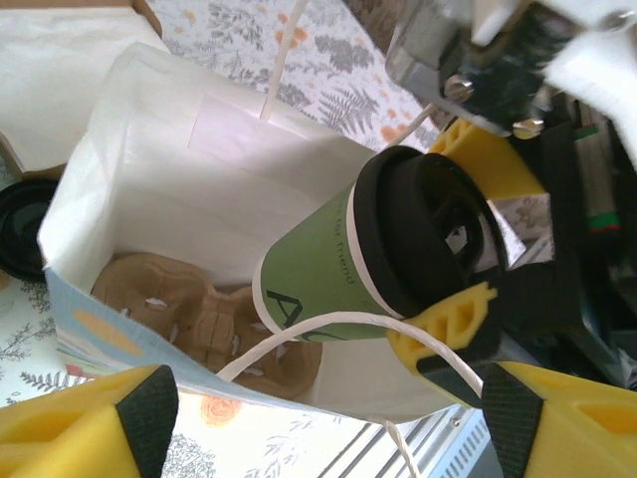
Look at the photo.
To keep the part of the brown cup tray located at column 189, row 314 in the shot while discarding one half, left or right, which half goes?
right
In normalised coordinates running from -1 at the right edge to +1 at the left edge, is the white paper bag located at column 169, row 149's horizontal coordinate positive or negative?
positive
